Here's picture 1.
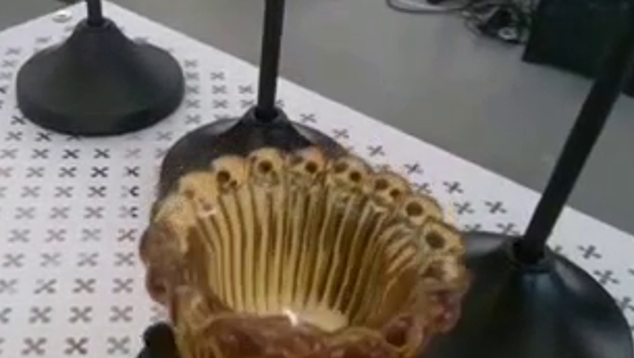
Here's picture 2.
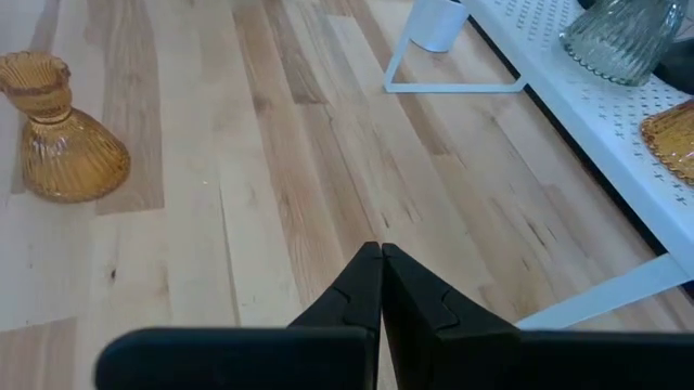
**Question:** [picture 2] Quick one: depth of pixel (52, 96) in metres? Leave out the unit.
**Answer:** 0.21

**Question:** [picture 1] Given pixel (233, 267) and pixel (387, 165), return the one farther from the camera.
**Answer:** pixel (387, 165)

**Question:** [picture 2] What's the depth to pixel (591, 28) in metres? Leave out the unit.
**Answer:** 0.24

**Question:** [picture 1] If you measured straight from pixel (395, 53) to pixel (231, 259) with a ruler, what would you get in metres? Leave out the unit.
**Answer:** 2.36

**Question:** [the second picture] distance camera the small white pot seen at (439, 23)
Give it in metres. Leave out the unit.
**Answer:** 0.48

